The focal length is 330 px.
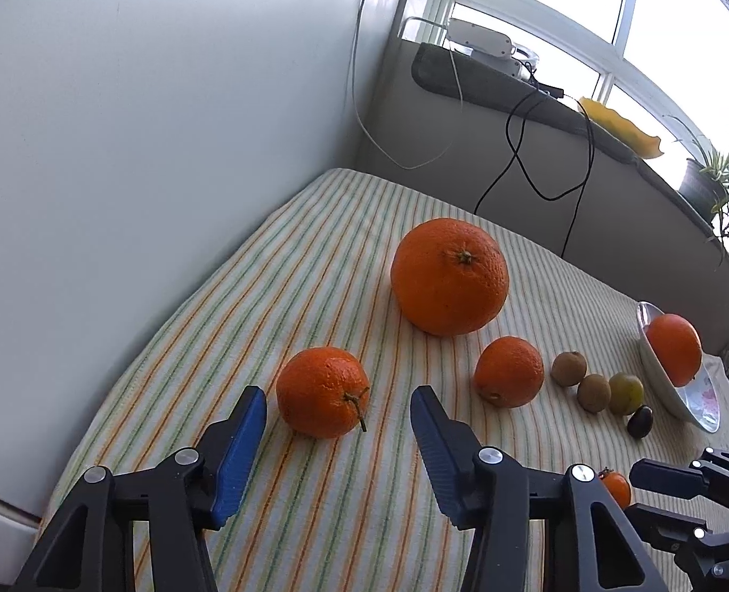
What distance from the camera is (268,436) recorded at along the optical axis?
4.68 inches

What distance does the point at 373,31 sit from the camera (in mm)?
320

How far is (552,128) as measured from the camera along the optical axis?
0.42 m

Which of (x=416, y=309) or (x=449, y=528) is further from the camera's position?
(x=416, y=309)

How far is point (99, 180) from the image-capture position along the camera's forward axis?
84 mm

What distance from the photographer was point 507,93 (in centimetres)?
41.2

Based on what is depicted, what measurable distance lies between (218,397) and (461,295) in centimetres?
12.9

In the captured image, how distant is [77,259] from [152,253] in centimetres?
4.6

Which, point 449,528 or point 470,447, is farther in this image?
point 449,528

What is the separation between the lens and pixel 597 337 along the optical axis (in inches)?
9.69

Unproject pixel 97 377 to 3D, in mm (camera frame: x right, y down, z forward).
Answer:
(-121, 36, 109)

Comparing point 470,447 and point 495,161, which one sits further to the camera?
point 495,161

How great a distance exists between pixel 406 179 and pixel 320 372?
496 mm

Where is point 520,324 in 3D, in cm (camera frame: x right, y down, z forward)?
(11.8, 2.1, 22.7)

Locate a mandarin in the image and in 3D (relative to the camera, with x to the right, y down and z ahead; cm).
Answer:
(323, 398), at (-1.4, 3.5, 10.7)

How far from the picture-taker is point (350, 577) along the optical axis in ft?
0.27

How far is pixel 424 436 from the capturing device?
3.78 inches

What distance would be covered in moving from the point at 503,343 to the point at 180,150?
18.3 cm
